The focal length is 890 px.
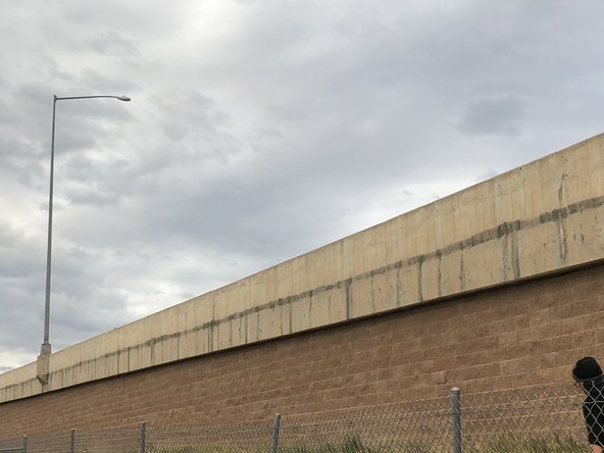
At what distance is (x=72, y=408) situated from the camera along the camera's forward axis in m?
27.7

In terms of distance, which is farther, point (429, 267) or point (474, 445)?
point (429, 267)

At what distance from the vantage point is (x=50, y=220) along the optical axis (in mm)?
31655

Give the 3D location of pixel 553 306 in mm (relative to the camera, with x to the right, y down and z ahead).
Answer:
(2994, 979, 11007)

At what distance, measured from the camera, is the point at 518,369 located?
11274 millimetres

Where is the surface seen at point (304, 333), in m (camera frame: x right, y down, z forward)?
(0.04, 1.87, 15.52)

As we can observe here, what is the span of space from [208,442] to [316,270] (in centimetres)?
523

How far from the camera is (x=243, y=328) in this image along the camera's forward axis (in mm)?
17412

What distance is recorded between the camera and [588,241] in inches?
415

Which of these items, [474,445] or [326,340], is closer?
[474,445]

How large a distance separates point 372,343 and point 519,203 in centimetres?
343

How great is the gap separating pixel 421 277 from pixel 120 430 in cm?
1155

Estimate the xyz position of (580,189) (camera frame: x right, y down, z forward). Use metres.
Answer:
(3.20, -0.41, 10.82)

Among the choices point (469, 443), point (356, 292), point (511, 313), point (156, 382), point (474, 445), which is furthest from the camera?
point (156, 382)

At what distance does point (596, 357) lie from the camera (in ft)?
33.9

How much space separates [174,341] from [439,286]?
9.43m

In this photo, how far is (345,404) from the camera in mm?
14070

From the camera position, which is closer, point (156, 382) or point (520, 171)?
point (520, 171)

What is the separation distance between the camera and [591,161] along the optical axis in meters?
10.7

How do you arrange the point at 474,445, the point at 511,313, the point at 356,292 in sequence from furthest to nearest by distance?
1. the point at 356,292
2. the point at 511,313
3. the point at 474,445

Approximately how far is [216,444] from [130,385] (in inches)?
549

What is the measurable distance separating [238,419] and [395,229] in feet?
19.3

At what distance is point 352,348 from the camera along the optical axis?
14.2 meters
